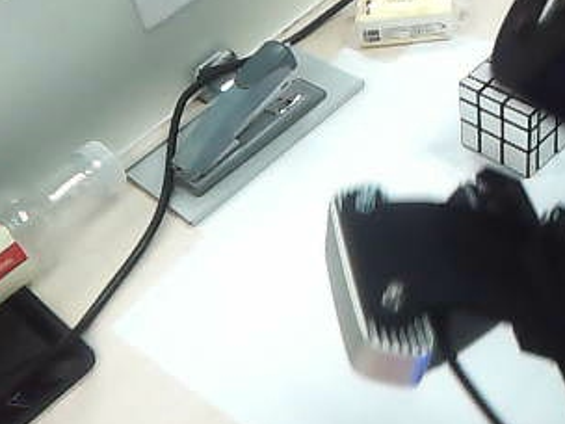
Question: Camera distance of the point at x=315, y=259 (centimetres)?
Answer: 56.0 cm

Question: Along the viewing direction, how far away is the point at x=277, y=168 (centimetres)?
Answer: 62.7 cm

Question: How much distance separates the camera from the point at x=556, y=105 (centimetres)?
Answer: 24.1 cm

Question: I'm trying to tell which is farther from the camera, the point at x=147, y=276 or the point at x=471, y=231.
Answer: The point at x=147, y=276

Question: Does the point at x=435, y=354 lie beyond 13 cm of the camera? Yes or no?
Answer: Yes

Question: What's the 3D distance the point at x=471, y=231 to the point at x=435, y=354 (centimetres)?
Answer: 5.1 cm

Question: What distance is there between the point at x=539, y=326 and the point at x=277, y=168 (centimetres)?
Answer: 35.9 cm

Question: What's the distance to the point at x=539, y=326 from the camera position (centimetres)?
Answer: 28.7 cm

